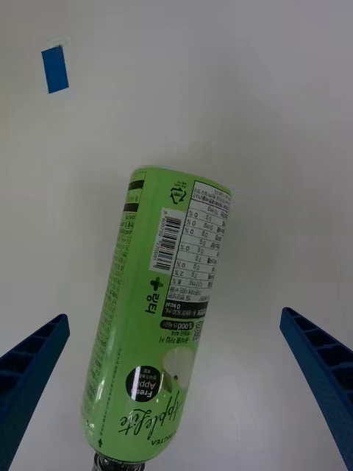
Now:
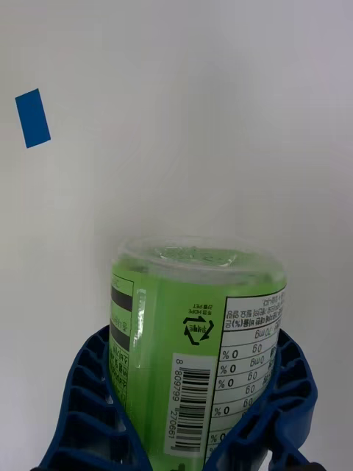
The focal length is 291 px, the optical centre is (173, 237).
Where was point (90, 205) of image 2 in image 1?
[98, 141]
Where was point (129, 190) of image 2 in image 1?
[129, 129]
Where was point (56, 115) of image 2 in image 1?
[74, 68]
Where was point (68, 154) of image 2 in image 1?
[83, 99]
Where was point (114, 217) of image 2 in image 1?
[116, 151]
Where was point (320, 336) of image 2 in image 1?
[274, 250]
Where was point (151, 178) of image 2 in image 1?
[148, 120]
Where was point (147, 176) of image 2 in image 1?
[145, 118]
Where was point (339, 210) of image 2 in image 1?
[295, 150]
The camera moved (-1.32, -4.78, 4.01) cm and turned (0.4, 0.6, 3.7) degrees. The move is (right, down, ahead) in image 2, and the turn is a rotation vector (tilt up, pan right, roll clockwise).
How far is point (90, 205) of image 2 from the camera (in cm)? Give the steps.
Same point in image 1: (98, 141)
Lens distortion: small
With the camera's turn undone = (98, 141) rotated by (-0.4, -0.6, -3.7) degrees = (89, 148)
Disparity in y = 148 - 205 = -57 px
Pixels from centre = 148 - 237 = -89 px
Depth = (focal length × move down - pixels from centre × move ahead) / disparity = (291 × (-4.78) - (-89) × 4.01) / (-57) = (-1390.98 - (-356.89)) / (-57) = -1034.09 / (-57) = 18.1 cm
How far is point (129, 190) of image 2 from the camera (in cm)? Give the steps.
Same point in image 1: (129, 129)
Lens distortion: small
With the camera's turn undone = (129, 129) rotated by (-0.4, -0.6, -3.7) degrees = (119, 134)
Disparity in y = 134 - 190 = -56 px
Pixels from centre = 134 - 237 = -103 px
Depth = (focal length × move down - pixels from centre × move ahead) / disparity = (291 × (-4.78) - (-103) × 4.01) / (-56) = (-1390.98 - (-413.03)) / (-56) = -977.95 / (-56) = 17.5 cm
